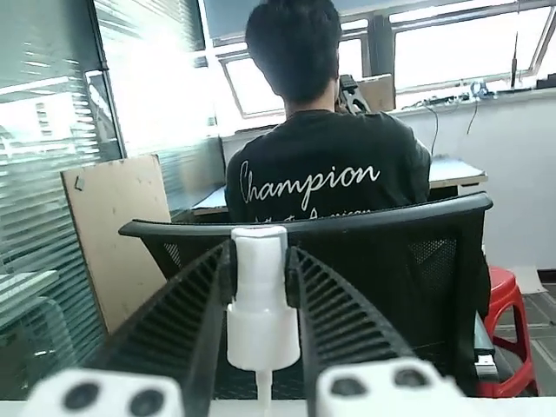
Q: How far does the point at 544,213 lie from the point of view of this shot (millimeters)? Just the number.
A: 1811
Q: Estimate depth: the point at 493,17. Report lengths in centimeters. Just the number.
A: 168.4
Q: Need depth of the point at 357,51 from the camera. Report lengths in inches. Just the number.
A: 70.0
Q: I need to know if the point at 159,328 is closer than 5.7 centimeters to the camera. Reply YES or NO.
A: NO
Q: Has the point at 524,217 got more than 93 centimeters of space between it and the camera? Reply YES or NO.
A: YES
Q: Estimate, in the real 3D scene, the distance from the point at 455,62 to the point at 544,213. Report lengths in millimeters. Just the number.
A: 801
